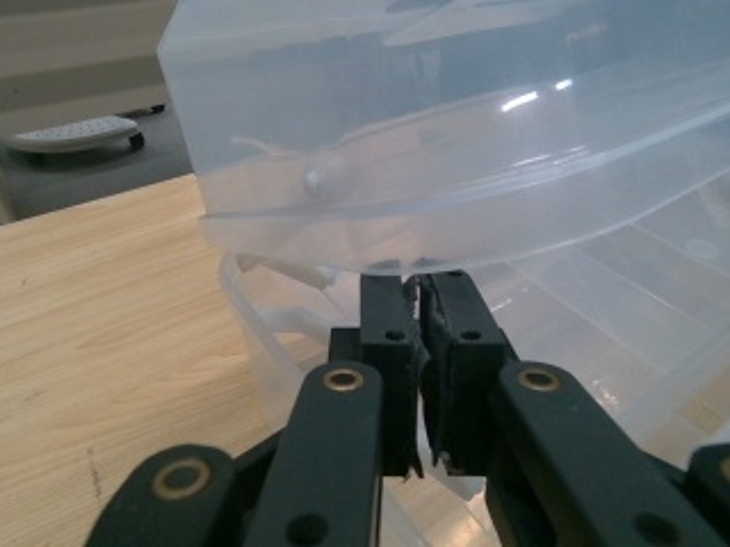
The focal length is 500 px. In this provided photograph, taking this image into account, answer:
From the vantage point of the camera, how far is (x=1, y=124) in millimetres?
1153

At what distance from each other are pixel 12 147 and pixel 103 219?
1.624m

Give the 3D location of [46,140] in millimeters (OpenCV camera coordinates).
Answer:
(-1051, -441, 1610)

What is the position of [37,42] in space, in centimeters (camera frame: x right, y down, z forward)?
(-75.0, -53.1, 111.5)

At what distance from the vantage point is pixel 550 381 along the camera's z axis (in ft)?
0.245

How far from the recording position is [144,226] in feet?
1.350

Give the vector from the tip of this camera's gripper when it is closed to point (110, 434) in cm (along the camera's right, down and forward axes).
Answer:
(-14.6, 8.0, 15.1)

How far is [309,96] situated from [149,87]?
1325 mm

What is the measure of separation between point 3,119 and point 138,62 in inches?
13.47

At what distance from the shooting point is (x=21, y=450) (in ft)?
0.838

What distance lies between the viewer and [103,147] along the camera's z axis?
181.5 cm

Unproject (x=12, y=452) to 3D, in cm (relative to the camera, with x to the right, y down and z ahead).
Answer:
(-18.4, 9.4, 25.5)

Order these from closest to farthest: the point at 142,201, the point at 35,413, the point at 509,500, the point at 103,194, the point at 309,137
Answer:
the point at 509,500, the point at 309,137, the point at 35,413, the point at 142,201, the point at 103,194

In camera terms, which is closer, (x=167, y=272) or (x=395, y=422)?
(x=395, y=422)

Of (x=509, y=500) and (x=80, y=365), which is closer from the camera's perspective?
(x=509, y=500)

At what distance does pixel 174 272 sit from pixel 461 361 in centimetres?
33.0

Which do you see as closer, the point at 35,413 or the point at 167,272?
the point at 35,413

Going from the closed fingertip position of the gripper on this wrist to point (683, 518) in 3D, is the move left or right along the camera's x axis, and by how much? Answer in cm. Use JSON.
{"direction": "right", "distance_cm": 2.3}

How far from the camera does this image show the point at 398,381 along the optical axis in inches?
3.22

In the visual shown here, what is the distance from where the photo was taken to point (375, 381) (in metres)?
0.073

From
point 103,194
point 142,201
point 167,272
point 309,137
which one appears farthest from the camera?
point 103,194

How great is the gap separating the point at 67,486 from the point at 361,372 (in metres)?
0.239

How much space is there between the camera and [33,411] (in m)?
0.274

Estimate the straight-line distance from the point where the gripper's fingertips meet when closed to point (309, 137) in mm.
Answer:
93

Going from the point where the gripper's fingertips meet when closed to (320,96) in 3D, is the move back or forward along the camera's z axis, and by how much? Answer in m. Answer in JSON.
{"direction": "forward", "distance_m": 0.069}

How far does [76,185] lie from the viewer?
1.597 metres

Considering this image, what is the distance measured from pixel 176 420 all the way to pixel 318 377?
230 millimetres
